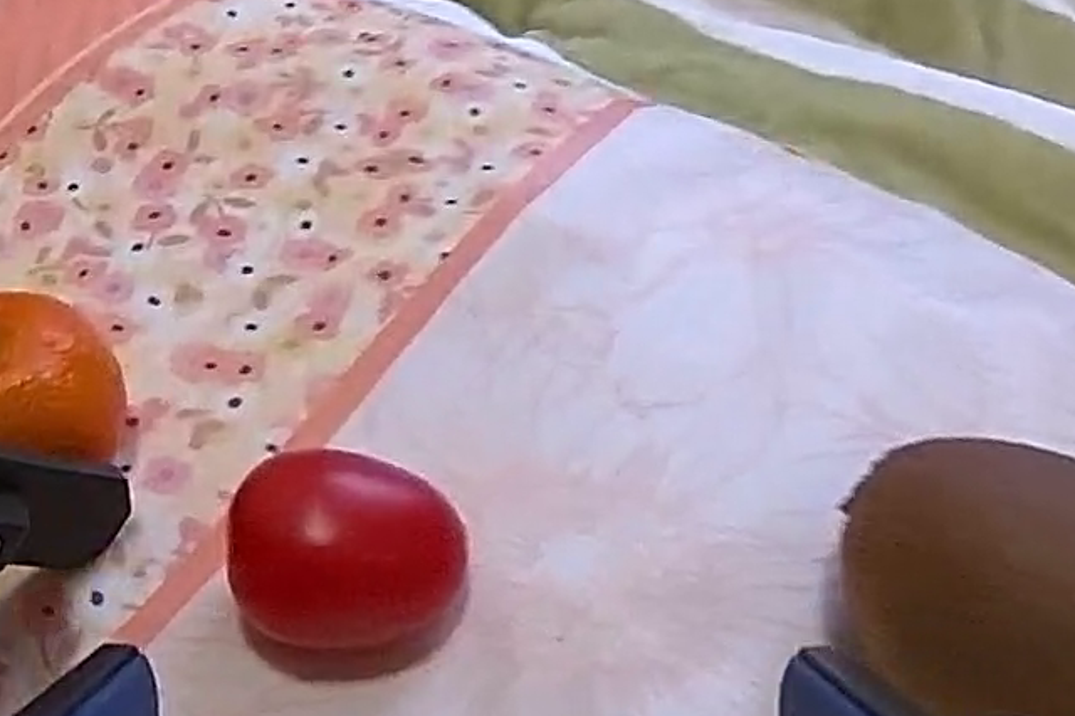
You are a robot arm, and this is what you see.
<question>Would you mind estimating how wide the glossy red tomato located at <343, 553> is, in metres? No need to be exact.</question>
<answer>I'd estimate 0.04 m.</answer>
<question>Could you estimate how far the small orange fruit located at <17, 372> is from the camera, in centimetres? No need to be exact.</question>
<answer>About 19 cm.</answer>
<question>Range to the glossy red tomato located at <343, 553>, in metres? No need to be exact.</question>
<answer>0.18 m or so.</answer>
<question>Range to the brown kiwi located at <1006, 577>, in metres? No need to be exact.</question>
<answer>It's about 0.17 m away.</answer>
